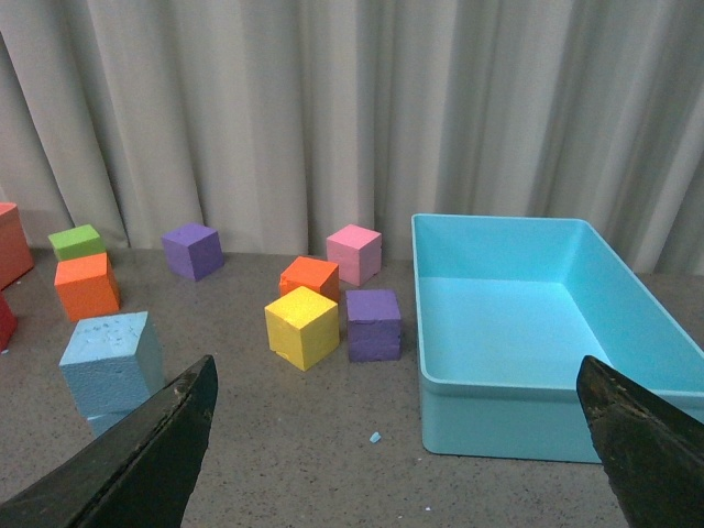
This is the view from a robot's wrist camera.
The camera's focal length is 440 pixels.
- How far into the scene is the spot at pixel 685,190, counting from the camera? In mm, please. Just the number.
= 640
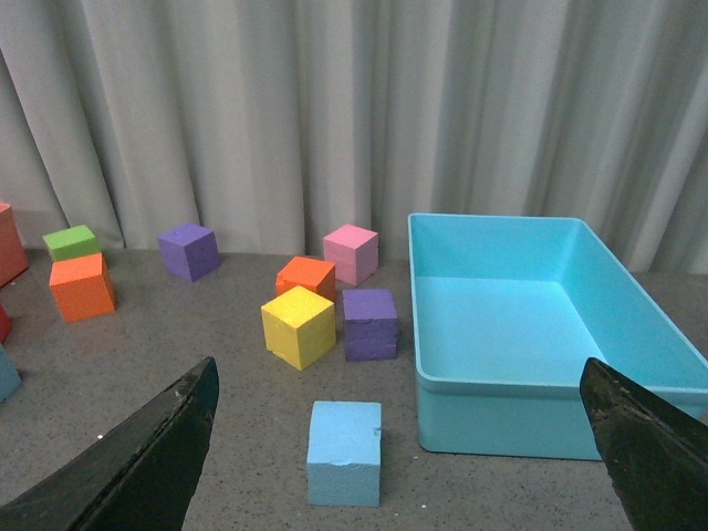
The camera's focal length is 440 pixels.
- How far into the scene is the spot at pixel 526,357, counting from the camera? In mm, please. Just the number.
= 504
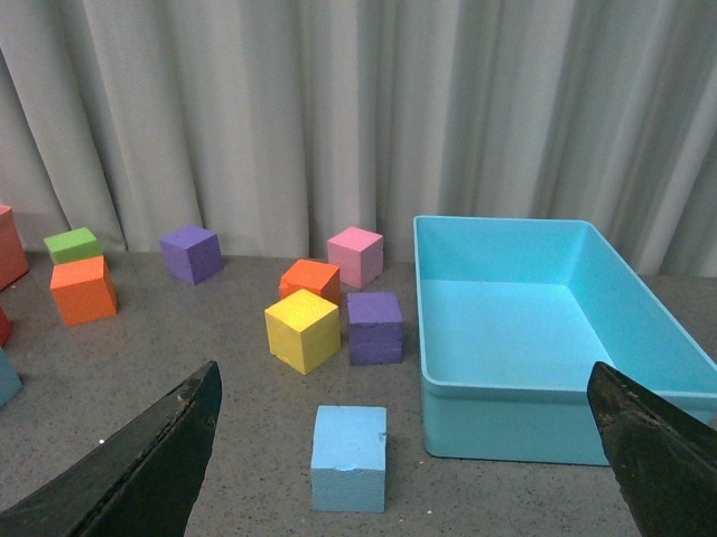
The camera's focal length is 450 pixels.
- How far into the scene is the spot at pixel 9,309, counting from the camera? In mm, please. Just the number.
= 608
